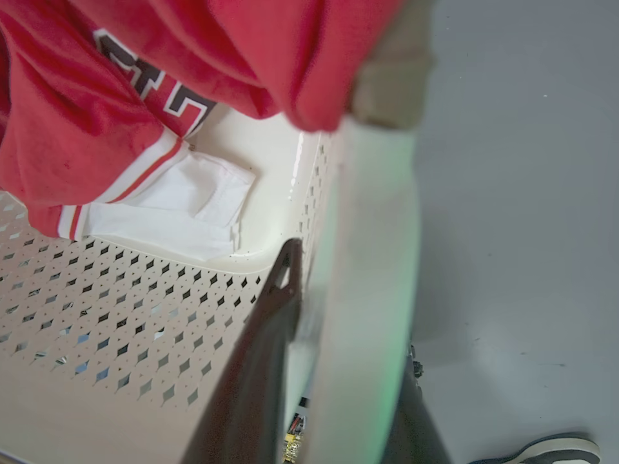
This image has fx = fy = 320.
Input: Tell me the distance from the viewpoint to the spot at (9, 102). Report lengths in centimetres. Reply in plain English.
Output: The photo places the spot at (9, 102) at a depth of 16.2 centimeters.
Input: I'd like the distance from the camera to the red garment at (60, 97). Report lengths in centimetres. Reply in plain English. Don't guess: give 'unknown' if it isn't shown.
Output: In camera coordinates, the red garment at (60, 97) has a depth of 15.0 centimeters.
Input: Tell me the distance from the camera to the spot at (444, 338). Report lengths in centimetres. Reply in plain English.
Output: The distance from the camera to the spot at (444, 338) comes out to 55.4 centimeters.
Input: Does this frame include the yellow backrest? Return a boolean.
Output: False
